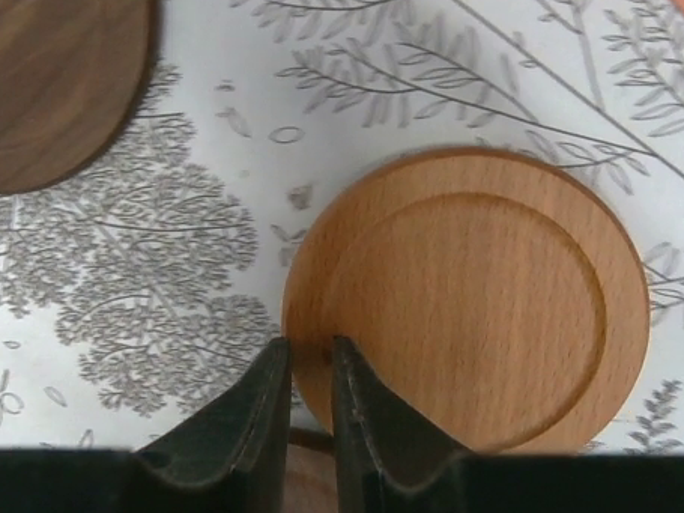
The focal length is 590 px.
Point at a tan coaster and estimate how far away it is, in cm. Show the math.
Pixel: (481, 277)
Edges: (290, 271), (649, 324)
Size in the image = √((649 - 290)² + (324 - 271)²) = 363 px
True size ≈ 8.9 cm
Depth = focal length × true size / size in the image = 590 × 8.9 / 363 = 14.5 cm
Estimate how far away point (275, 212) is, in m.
0.150
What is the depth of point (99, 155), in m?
0.147
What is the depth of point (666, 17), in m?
0.129
